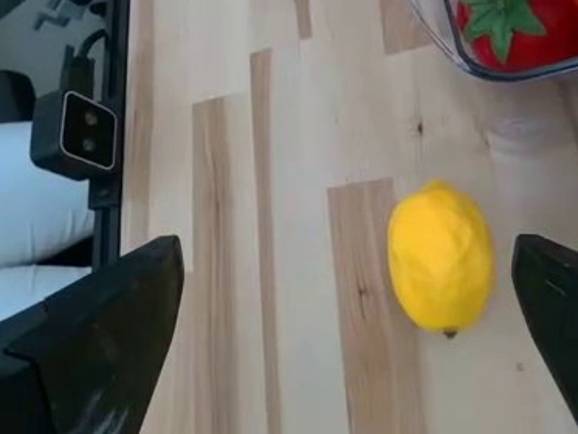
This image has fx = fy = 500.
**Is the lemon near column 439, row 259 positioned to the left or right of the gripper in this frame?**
Confirmed: right.

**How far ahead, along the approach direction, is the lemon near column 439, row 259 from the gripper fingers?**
Roughly 3.5 inches.

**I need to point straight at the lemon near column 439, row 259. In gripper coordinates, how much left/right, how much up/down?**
Go 1.9 inches right and 2.0 inches down.

